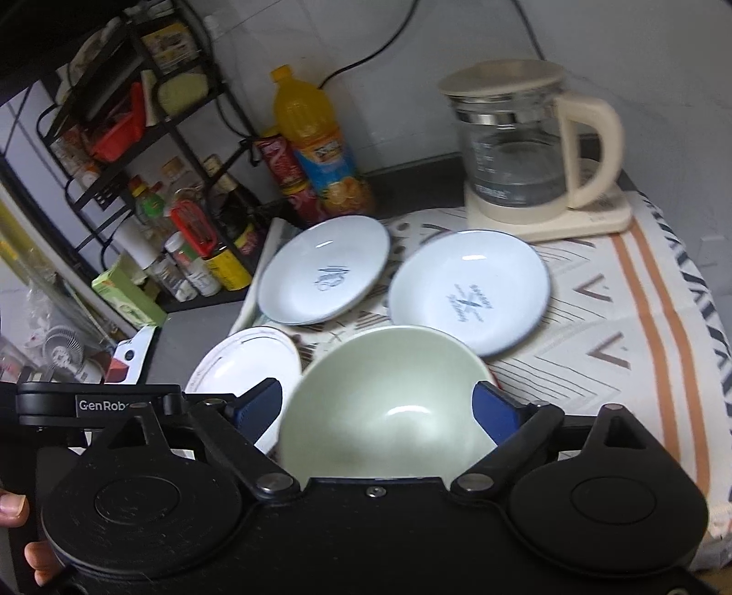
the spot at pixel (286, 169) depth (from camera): 20.5 inches.
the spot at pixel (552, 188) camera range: 13.4 inches.
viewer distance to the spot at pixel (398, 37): 15.0 inches.
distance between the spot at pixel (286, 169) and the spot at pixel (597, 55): 21.2 inches.
